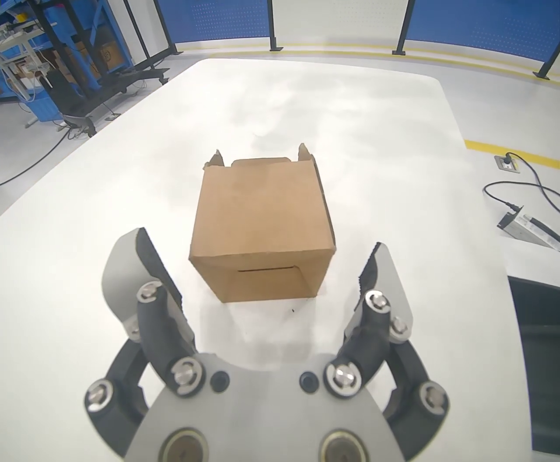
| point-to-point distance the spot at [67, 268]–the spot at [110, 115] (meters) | 2.423 |
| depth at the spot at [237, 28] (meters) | 2.490 |
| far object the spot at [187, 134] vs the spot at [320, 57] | spot at [320, 57] |
